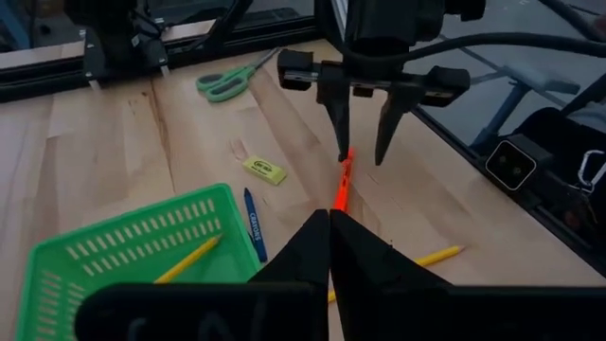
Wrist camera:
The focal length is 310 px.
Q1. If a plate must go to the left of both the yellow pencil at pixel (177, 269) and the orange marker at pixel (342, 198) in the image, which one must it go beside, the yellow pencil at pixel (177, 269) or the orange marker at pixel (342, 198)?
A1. the yellow pencil

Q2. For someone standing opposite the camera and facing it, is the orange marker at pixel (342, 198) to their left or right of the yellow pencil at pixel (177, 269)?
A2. left

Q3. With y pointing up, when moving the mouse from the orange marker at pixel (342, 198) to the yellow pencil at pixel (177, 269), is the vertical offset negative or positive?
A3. negative

